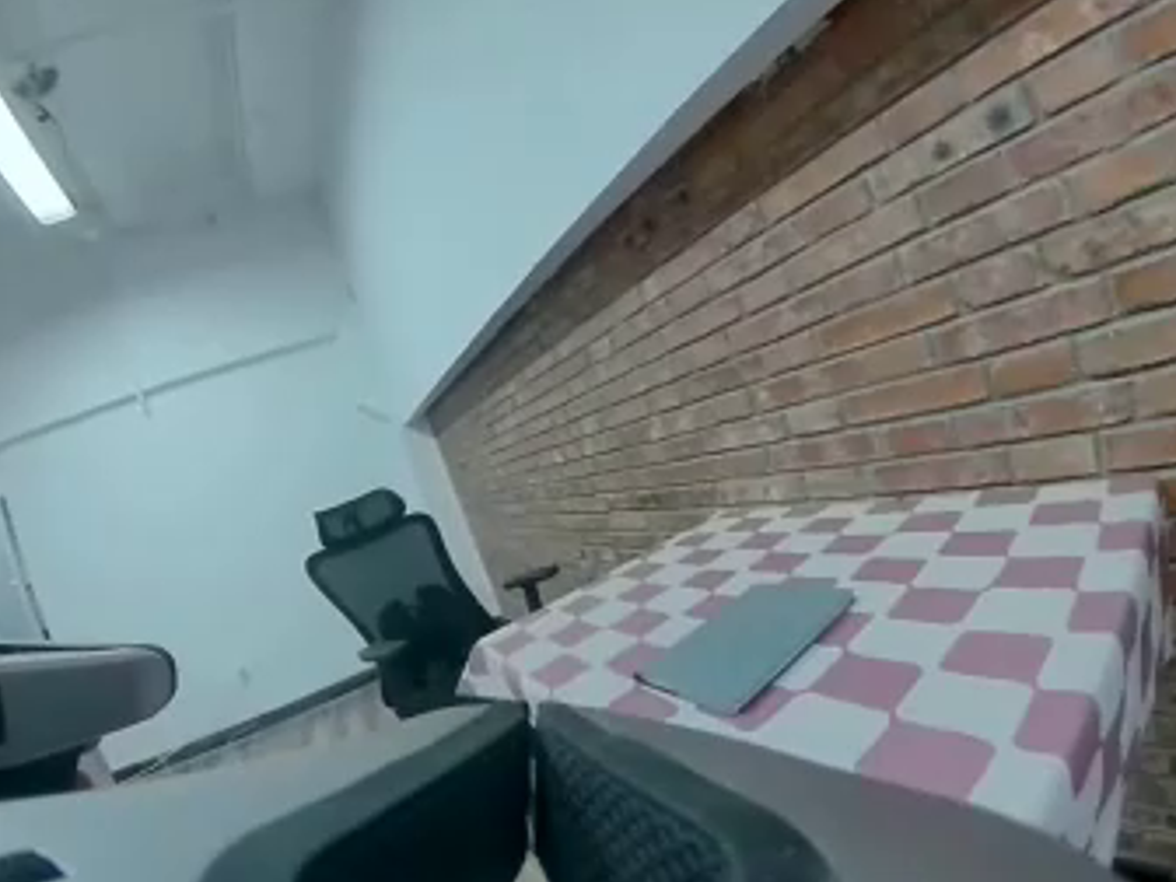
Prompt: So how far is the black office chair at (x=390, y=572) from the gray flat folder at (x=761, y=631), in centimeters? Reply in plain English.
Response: 149.9 cm

